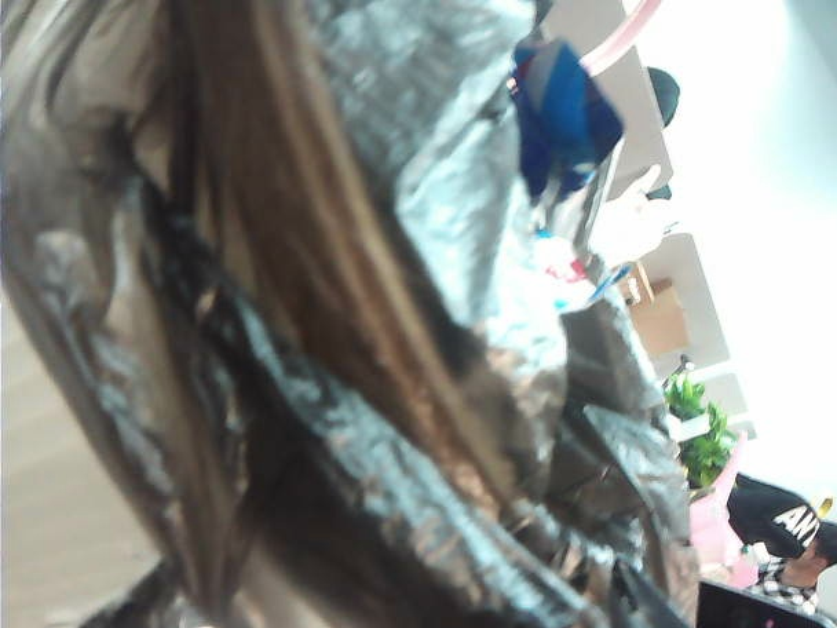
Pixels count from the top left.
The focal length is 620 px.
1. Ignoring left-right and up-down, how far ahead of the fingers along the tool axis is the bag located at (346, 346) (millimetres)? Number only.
21
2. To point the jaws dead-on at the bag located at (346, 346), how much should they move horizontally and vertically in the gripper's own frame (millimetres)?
left by 8 and up by 29
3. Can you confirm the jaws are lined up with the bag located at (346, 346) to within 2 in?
Yes
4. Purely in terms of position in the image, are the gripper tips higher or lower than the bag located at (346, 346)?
Lower
